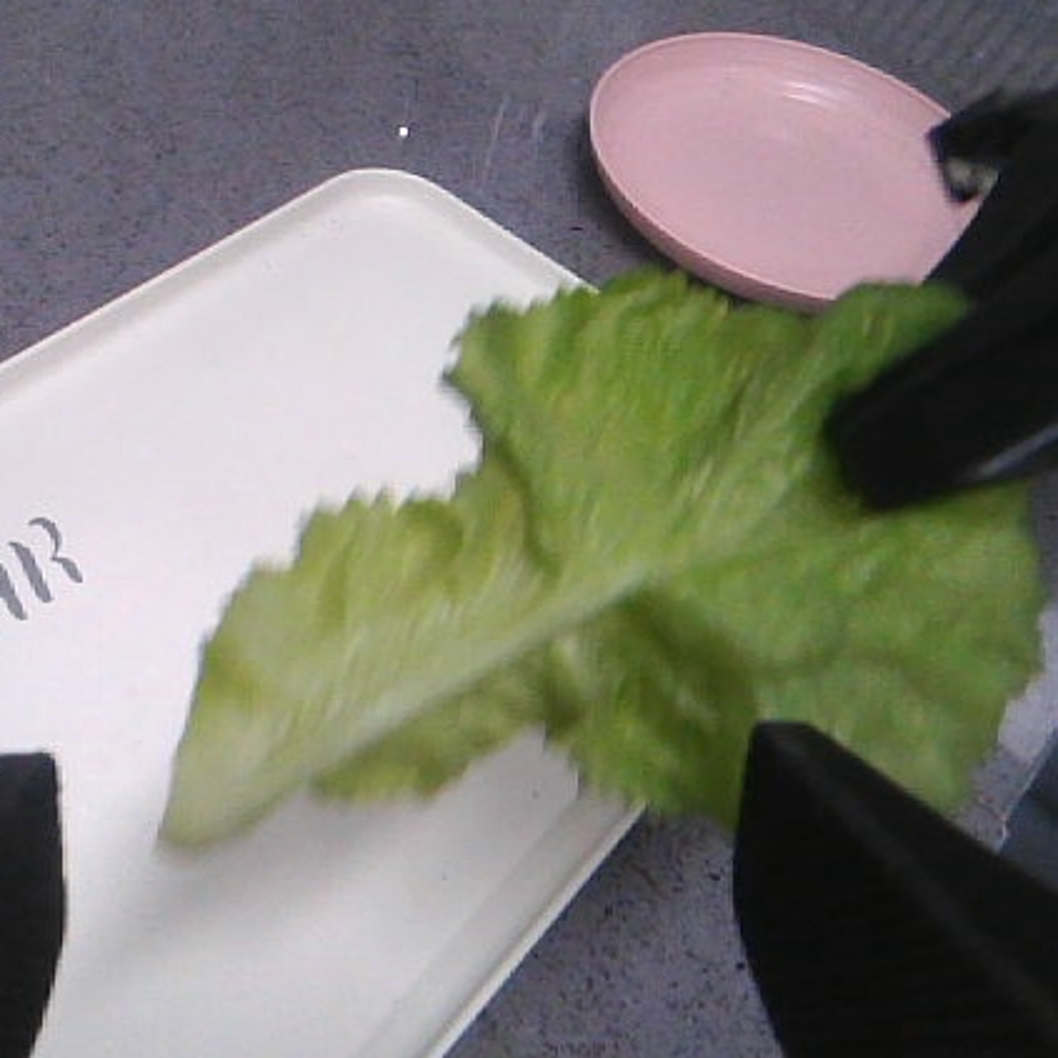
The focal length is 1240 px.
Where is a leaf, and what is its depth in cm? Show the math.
Location: (624, 571)
Edges: (289, 561), (1032, 536)
Span in pixels = sqrt((1032 - 289)^2 + (561 - 536)^2) = 743 px
True span: about 12.7 cm
Distance = focal length * true span / span in pixels = 1240 * 12.7 / 743 = 21.2 cm
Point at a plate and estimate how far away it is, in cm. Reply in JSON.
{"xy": [761, 163], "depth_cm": 59.6}
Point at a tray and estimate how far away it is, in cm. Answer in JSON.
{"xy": [23, 463], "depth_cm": 43.0}
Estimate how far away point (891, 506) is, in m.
0.21
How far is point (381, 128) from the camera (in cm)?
58.8
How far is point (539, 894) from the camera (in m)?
0.36
